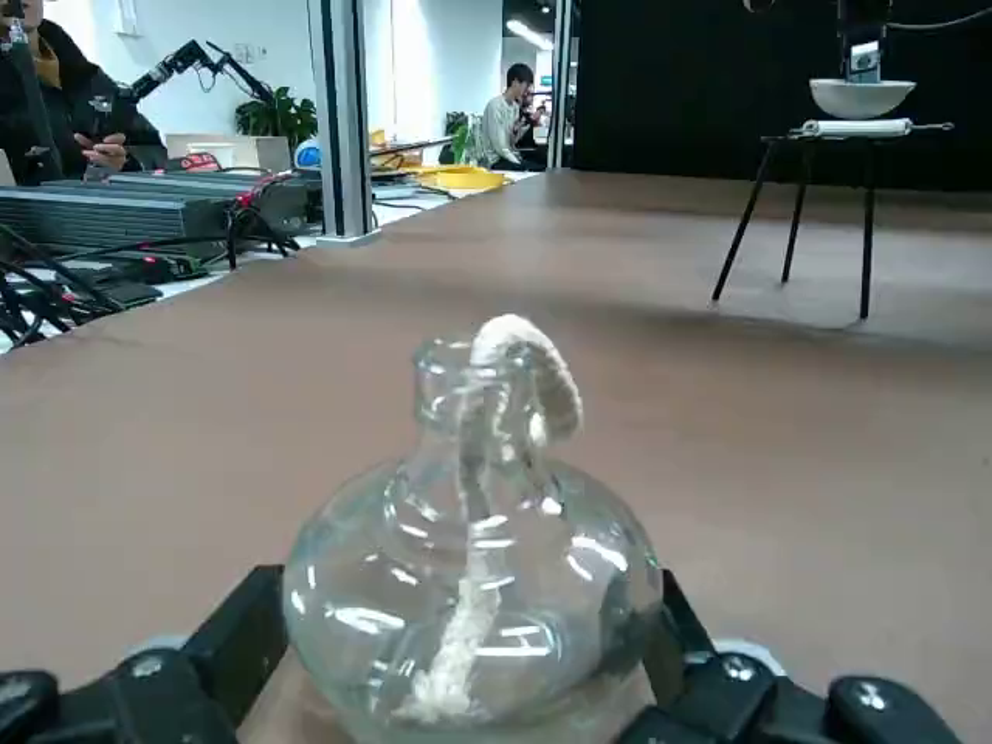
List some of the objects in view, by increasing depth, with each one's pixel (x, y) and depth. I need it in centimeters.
1. white ceramic bowl: [839, 98]; 41.3 cm
2. yellow plastic tray: [442, 177]; 129.9 cm

